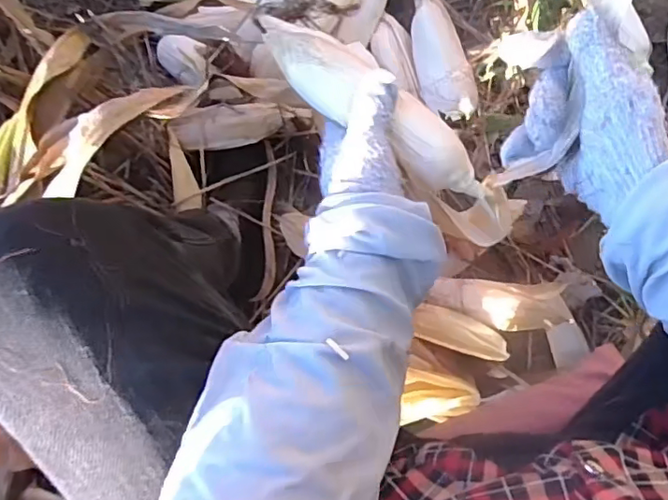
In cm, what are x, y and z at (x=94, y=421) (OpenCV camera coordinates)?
(-13.2, 9.6, 36.2)

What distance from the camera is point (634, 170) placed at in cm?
31.6

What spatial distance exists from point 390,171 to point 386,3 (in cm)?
53.1

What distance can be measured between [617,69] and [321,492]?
313 millimetres

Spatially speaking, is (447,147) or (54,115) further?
(54,115)

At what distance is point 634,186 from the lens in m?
0.317

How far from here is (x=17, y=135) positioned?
0.604 metres

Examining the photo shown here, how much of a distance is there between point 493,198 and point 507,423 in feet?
0.726

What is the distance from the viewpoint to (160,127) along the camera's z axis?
77.5cm

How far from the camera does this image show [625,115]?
0.313 meters

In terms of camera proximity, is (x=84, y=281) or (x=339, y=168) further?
(x=339, y=168)

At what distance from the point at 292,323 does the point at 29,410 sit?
0.149 m

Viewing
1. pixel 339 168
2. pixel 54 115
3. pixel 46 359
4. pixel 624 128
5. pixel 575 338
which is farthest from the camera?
pixel 575 338

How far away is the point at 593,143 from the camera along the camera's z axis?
333 millimetres

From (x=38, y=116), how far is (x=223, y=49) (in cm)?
25.6

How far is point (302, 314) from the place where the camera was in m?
0.383

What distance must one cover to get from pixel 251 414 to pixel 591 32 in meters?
0.320

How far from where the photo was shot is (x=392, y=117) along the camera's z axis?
0.419 m

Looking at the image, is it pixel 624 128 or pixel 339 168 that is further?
pixel 339 168

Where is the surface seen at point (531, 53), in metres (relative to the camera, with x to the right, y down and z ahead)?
(0.139, -0.139, 0.357)

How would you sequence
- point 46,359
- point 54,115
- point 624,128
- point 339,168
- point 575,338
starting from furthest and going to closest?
point 575,338
point 54,115
point 339,168
point 46,359
point 624,128

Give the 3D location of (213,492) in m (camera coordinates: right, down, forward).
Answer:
(-0.059, 0.128, 0.326)

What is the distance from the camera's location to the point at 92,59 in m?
0.687
